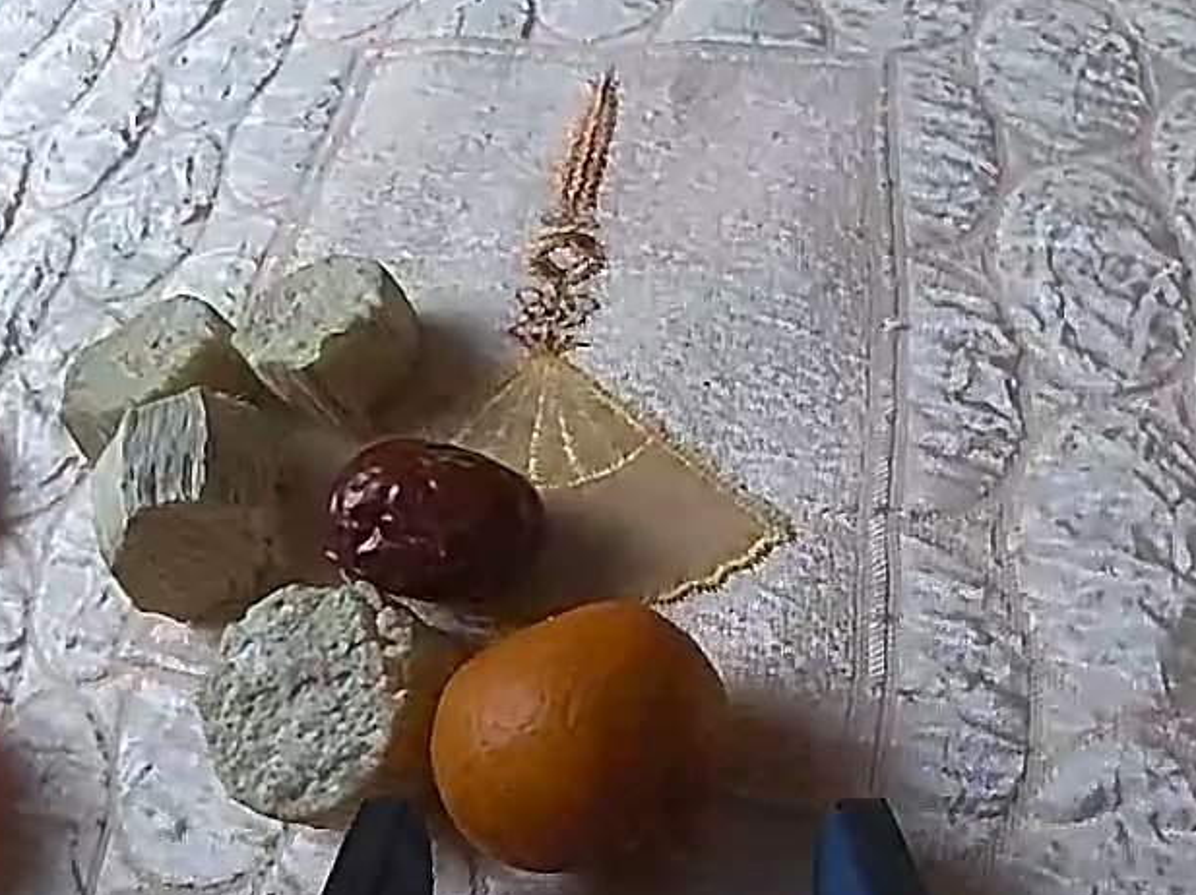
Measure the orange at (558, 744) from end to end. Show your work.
True size ≈ 3.1 cm
Opposite edges: (438, 793), (720, 680)
Size in the image = √((720 - 438)² + (793 - 680)²) = 304 px
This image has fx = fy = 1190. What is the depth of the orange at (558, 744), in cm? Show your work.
Distance from the camera = focal length · true size / size in the image = 1190 · 3.1 / 304 = 12.1 cm
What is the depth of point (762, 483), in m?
0.154
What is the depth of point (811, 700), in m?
0.137
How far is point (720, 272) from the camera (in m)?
0.174
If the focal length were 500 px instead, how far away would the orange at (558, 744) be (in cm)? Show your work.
Distance from the camera = focal length · true size / size in the image = 500 · 3.1 / 304 = 5.1 cm
